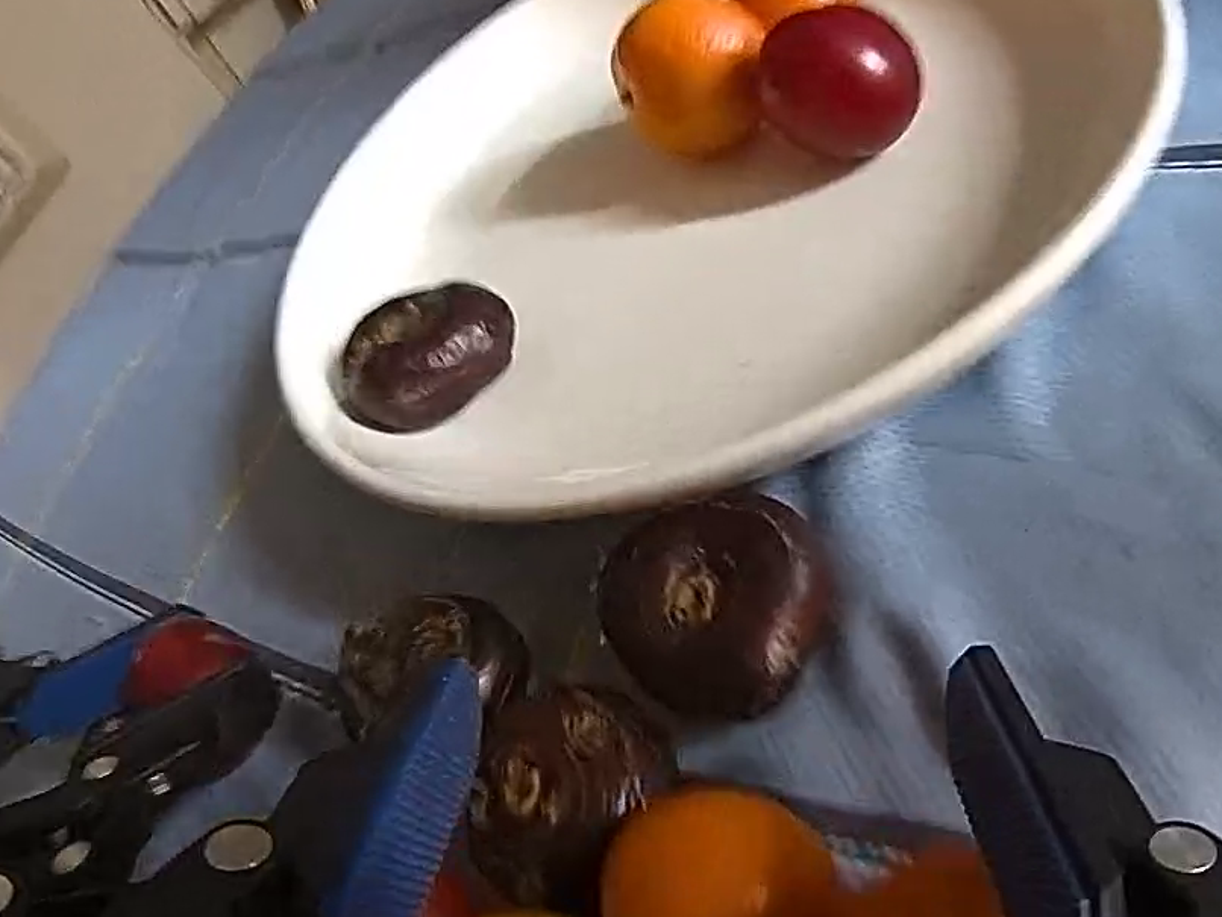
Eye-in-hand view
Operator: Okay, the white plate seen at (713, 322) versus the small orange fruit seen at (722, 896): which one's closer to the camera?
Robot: The small orange fruit
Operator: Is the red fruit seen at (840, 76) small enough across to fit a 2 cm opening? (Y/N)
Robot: N
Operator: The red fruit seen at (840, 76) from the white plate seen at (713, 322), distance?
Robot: About 6.5 cm
